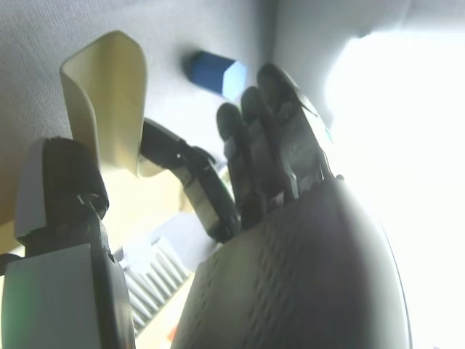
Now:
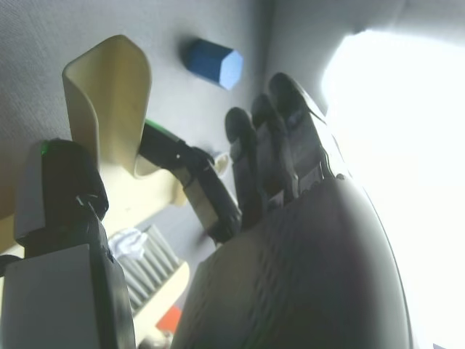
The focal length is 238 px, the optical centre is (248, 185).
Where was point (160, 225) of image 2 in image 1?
[169, 237]
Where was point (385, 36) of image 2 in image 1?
[390, 38]
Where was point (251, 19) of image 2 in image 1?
[253, 28]
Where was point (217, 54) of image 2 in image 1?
[219, 65]
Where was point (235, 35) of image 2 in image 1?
[237, 46]
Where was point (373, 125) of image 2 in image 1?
[383, 129]
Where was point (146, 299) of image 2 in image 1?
[156, 311]
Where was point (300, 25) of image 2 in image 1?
[303, 31]
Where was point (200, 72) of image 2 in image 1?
[203, 83]
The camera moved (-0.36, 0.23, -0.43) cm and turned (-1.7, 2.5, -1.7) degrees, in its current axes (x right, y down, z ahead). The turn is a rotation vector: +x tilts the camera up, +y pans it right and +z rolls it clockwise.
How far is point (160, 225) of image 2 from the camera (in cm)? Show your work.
Match in image 1: (169, 237)
Lens distortion: small
With the camera's turn undone = (169, 237) rotated by (1.7, -2.5, 1.7) degrees = (156, 228)
Parallax in x = 156 − 160 = -4 px, too small to triangulate
Depth ≈ 28.1 cm
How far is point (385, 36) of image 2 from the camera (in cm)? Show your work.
Match in image 1: (390, 38)
Lens distortion: small
With the camera's turn undone = (390, 38) rotated by (1.7, -2.5, 1.7) degrees = (383, 36)
Parallax in x = 383 − 385 = -2 px, too small to triangulate
Depth ≈ 20.4 cm
